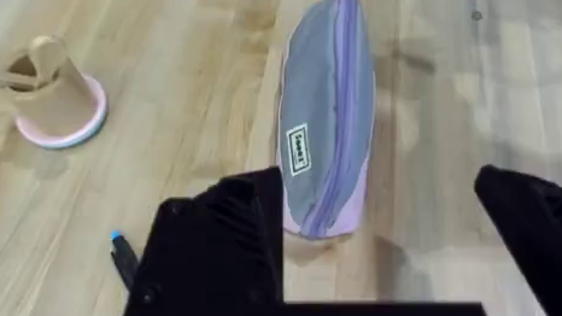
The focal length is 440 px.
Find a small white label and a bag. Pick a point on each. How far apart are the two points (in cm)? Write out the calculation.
Small white label: pixel (298, 133), depth ≈ 34.9 cm
Bag: pixel (327, 72), depth ≈ 33.8 cm
Offset in the image plane ≈ 5.1 cm
Depth offset = 34.9 - 33.8 = 1.1 cm
Distance = sqrt(offset in the image plane^2 + depth offset^2) = sqrt(5.1^2 + 1.1^2) = 5.2 cm
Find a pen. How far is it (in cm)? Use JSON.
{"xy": [123, 256], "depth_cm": 35.0}
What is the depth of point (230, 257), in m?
0.116
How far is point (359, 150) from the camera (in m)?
0.347
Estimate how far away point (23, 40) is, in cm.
46.1
